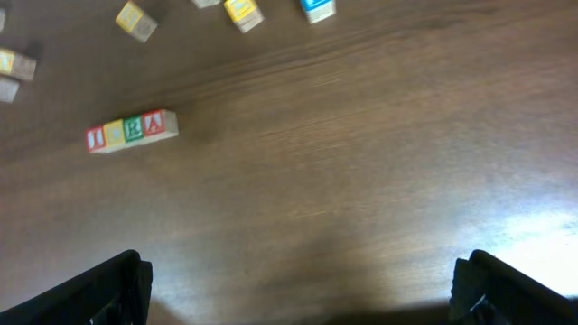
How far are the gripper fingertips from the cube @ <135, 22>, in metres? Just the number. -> 0.423
